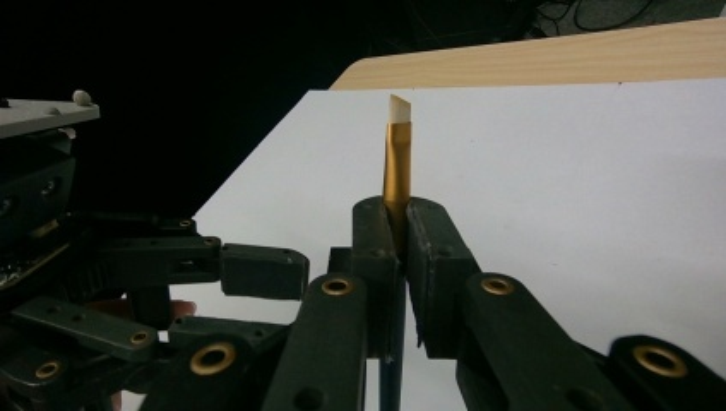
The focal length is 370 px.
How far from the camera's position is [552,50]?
0.38 metres

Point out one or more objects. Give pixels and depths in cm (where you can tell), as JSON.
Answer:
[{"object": "pale bristles", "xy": [398, 107]}, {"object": "slim paintbrush", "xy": [394, 163], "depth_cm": 10.2}]

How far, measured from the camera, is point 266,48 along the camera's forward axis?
1.20m

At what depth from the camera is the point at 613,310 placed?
186mm

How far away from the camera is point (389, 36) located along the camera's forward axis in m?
1.50

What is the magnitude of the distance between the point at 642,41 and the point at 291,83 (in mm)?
1129

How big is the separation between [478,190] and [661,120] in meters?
0.12

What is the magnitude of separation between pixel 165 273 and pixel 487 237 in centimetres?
19.2

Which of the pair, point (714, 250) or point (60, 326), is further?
point (714, 250)

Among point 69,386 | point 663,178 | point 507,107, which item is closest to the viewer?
point 69,386

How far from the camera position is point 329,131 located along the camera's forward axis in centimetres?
45.1

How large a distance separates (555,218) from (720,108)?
0.388 ft

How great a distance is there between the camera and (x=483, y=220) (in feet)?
0.85

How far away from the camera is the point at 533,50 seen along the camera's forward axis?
15.46 inches

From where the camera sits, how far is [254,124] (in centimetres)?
118.1

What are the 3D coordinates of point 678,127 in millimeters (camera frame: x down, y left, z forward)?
(-48, -198, 231)

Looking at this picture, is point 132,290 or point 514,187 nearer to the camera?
point 132,290

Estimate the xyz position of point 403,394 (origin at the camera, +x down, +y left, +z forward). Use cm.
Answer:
(10.8, -2.3, 21.1)
